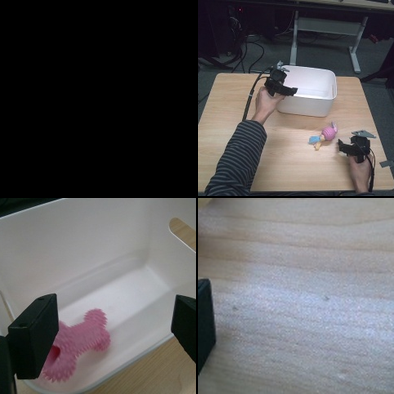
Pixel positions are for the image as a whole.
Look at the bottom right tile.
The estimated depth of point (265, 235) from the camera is 12.0 centimeters.
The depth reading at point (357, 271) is 11.2 centimeters.
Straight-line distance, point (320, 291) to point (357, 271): 1.7 centimeters.
